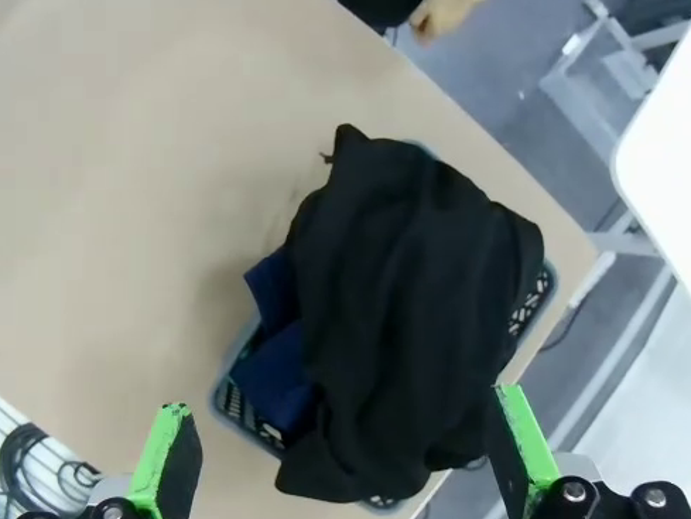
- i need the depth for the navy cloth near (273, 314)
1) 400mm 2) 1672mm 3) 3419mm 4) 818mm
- 1) 400mm
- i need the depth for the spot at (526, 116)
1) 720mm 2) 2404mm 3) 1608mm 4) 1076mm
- 3) 1608mm
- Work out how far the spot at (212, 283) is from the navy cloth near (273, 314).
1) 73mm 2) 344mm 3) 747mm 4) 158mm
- 4) 158mm
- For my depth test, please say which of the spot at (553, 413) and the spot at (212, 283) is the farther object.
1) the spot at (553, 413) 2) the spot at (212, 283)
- 1) the spot at (553, 413)
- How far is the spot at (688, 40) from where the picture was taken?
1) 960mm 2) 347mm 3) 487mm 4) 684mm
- 4) 684mm
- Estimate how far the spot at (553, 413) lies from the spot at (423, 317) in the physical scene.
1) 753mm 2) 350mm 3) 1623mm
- 3) 1623mm
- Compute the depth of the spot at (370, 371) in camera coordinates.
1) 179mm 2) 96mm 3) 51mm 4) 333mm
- 4) 333mm
